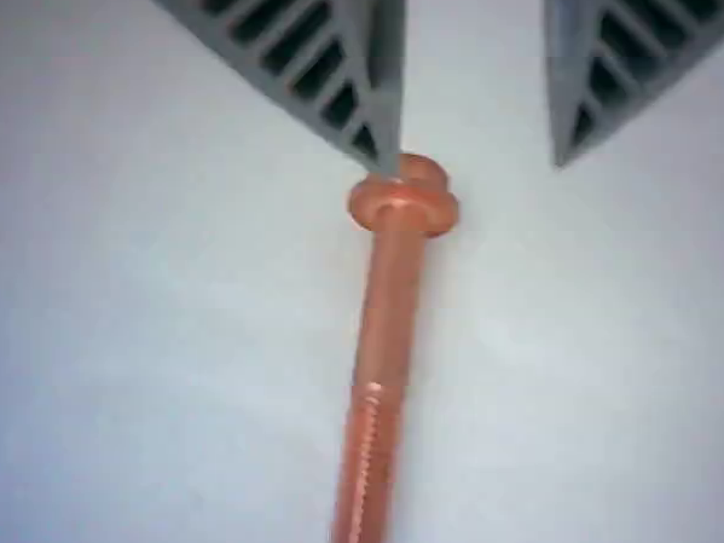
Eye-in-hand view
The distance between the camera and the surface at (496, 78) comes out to 18.2 cm.
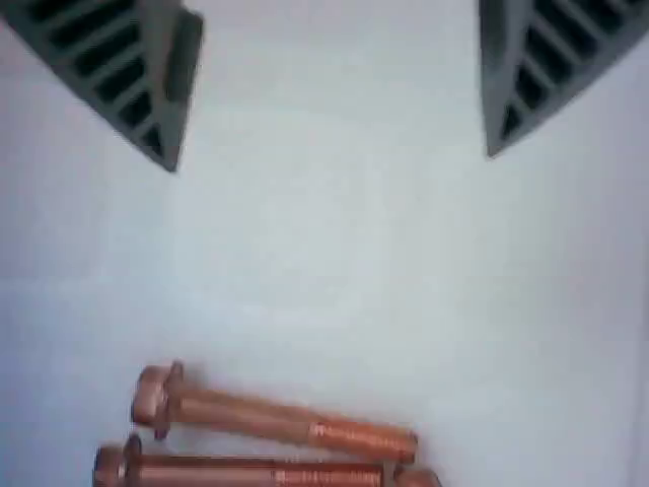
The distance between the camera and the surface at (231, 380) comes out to 23.2 cm.
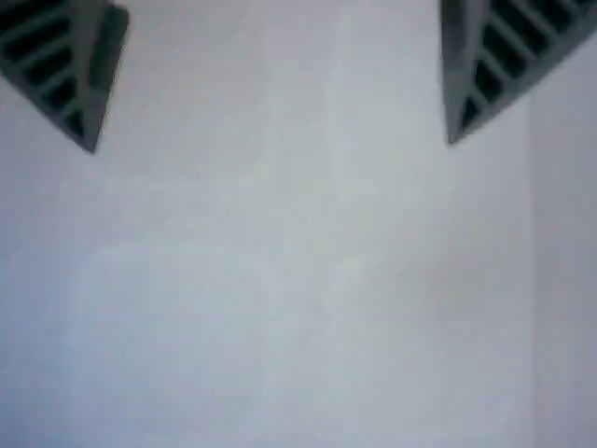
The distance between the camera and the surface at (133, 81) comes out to 22.6 cm.
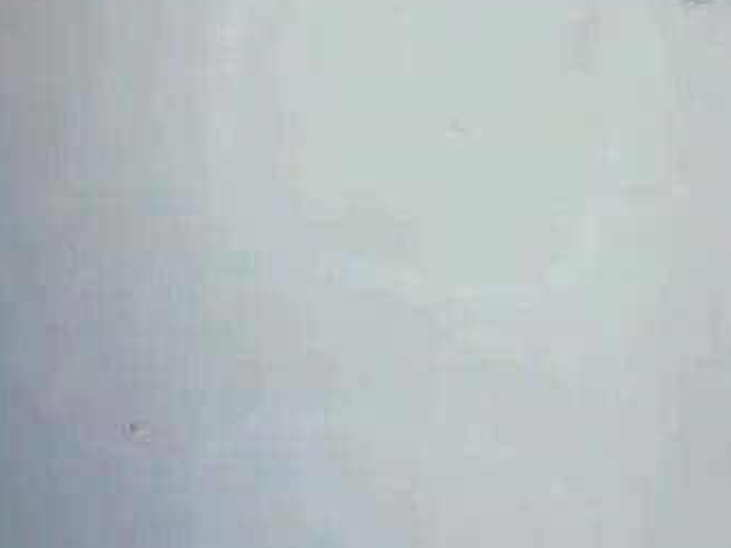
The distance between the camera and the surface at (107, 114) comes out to 22.6 cm.
